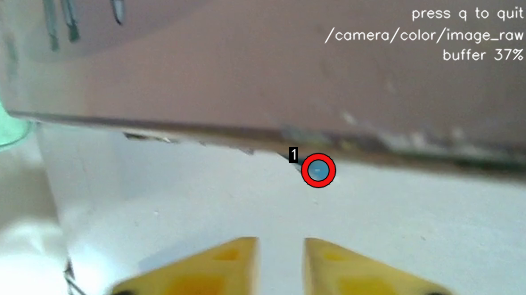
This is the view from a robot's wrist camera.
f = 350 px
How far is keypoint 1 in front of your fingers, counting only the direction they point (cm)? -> Roughly 4.7cm.
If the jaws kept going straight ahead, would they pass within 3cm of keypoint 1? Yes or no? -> Yes.
